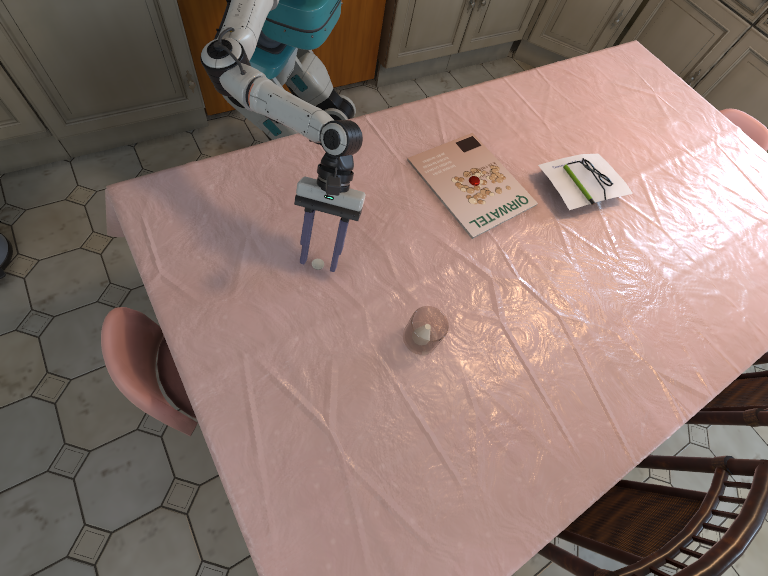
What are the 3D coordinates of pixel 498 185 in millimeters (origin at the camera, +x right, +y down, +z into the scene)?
(307, -275, 1088)

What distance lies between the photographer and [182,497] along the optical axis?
51.20 inches

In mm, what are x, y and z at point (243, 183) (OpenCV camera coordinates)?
(-335, -249, 967)

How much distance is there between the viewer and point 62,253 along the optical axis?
1605mm

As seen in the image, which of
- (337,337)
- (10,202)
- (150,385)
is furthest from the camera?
(10,202)

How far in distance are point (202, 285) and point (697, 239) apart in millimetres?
1289

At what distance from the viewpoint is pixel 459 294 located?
3.032 feet

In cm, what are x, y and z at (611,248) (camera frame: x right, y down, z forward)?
(59.7, -10.4, 106.4)

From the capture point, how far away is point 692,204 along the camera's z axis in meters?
1.195

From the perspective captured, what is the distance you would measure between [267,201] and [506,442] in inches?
29.05

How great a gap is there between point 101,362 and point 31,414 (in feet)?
0.796

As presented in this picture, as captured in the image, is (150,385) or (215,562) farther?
(215,562)

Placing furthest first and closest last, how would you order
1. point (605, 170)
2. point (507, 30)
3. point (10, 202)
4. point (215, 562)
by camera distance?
point (507, 30), point (10, 202), point (215, 562), point (605, 170)

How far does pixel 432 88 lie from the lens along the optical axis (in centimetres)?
244.1

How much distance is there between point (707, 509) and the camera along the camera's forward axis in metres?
0.741

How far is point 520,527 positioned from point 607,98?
1349 mm

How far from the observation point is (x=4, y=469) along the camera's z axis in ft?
4.130

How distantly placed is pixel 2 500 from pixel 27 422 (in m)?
0.226

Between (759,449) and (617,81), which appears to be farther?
(759,449)

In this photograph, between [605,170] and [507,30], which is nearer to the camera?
[605,170]

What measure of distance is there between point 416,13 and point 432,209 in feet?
5.001

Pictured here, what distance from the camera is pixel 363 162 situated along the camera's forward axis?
1.060 meters

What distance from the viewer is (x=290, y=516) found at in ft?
2.212
